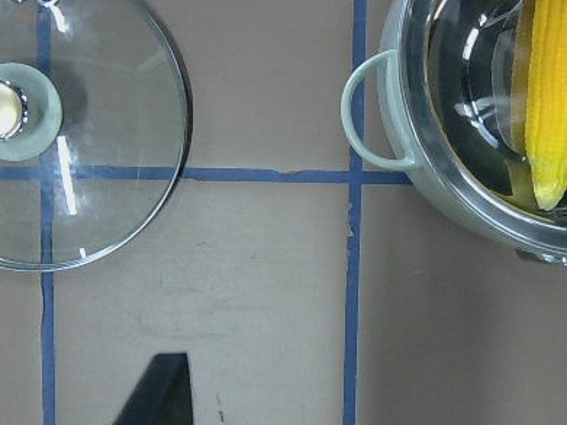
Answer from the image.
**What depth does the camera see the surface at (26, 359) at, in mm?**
Approximately 555mm.

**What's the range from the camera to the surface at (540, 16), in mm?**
The surface at (540, 16) sits about 424mm away.

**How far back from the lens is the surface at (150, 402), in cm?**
The camera is 12.3cm from the surface at (150, 402).

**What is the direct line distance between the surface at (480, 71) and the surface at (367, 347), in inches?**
9.0in

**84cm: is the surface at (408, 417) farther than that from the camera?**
no

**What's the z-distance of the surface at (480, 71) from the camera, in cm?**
The camera is 47.3cm from the surface at (480, 71).

